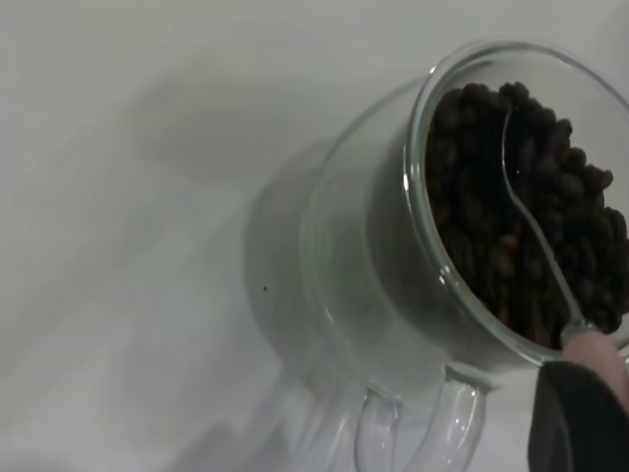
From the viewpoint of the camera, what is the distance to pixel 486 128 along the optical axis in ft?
0.619

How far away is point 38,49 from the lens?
0.740ft

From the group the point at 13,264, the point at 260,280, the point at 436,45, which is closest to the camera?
the point at 13,264

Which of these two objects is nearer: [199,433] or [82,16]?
[199,433]

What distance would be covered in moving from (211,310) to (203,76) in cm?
8.0

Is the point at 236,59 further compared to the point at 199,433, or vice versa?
the point at 236,59

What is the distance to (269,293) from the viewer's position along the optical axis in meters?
0.230

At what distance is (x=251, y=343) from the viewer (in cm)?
22.2

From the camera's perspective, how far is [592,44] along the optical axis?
337mm

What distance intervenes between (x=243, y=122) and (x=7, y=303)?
0.310ft

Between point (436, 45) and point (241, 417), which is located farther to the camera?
point (436, 45)

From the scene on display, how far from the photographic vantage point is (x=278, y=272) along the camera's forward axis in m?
0.234

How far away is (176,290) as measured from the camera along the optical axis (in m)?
0.218

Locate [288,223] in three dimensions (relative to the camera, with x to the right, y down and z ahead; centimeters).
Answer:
(-0.8, -0.4, 24.1)

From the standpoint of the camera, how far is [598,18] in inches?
13.60

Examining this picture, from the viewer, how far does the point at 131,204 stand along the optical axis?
22.1cm

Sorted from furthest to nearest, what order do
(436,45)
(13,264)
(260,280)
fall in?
(436,45) → (260,280) → (13,264)

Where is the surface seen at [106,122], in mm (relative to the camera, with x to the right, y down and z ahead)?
(-63, -35, 225)

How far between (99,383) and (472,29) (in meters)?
0.207

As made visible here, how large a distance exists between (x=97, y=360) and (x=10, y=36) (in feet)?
0.331

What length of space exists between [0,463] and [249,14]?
0.166 metres

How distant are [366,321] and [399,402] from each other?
2.9 cm

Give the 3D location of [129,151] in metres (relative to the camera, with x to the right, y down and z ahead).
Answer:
(-0.056, -0.026, 0.226)
